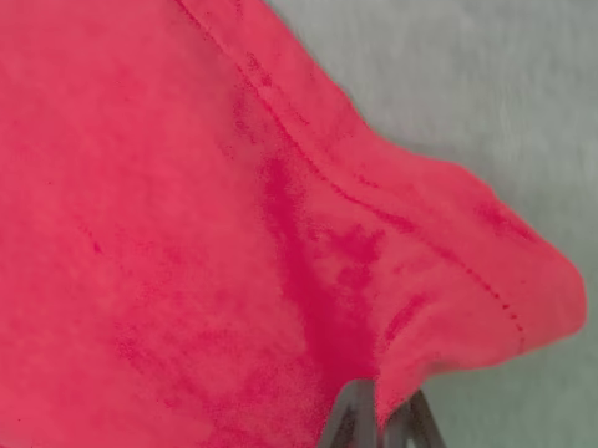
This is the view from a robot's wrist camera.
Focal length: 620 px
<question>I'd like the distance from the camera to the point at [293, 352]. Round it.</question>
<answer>approximately 0.14 meters</answer>
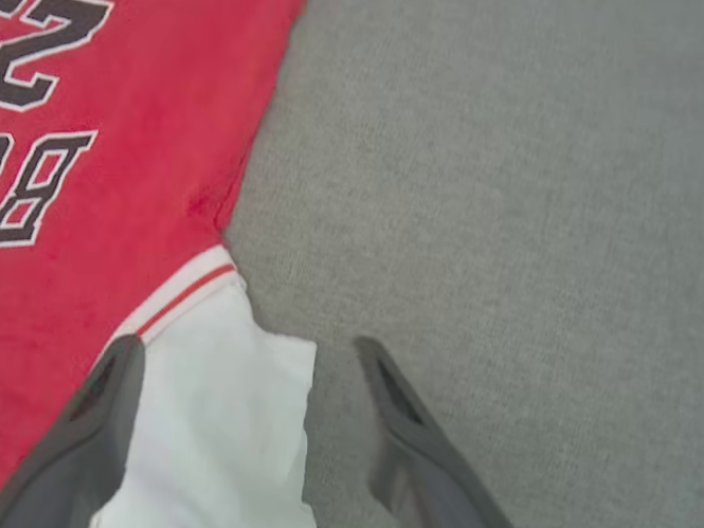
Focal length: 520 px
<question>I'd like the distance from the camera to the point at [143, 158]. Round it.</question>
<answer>approximately 0.23 meters</answer>
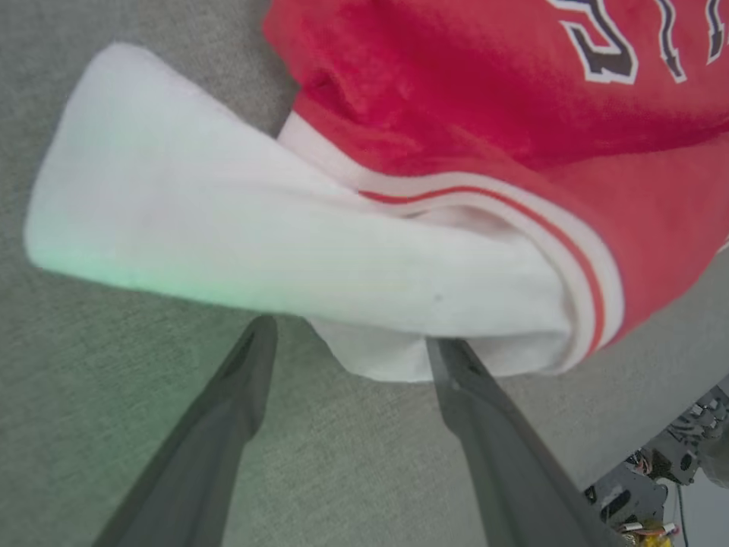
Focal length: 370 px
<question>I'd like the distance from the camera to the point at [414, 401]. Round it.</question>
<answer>approximately 0.14 meters</answer>
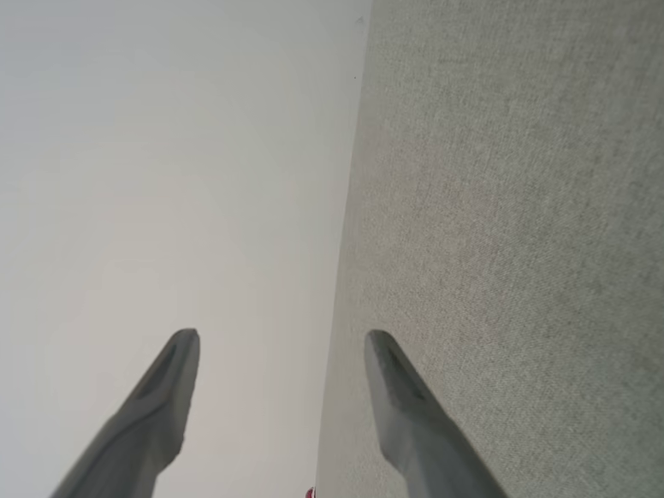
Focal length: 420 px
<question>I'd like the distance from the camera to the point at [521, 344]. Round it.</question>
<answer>approximately 0.16 meters</answer>
